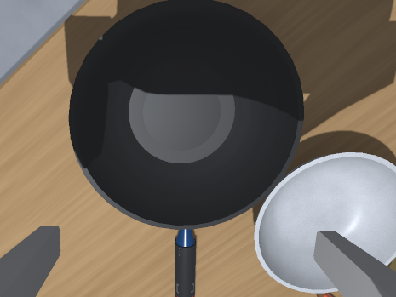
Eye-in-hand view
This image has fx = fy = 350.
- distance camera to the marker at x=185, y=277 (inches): 10.0
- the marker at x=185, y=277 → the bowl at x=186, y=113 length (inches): 4.7
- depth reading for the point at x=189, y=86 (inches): 8.8
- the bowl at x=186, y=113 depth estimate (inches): 9.0
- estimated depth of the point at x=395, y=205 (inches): 9.8
